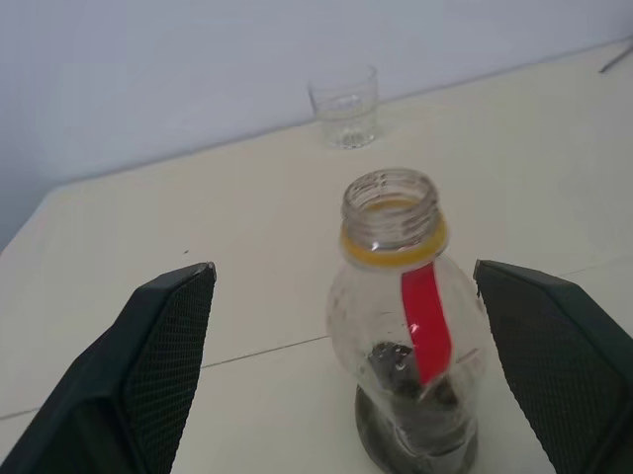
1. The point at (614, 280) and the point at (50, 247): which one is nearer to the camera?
I'd say the point at (614, 280).
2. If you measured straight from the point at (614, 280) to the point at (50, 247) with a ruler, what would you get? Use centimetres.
56.2 centimeters or so.
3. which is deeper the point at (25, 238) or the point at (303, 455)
It's the point at (25, 238).
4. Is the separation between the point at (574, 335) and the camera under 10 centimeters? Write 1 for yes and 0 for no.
1
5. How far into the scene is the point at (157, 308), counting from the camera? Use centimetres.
It's 7.0 centimeters away.
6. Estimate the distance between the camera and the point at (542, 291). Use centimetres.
Maybe 7.4 centimeters.
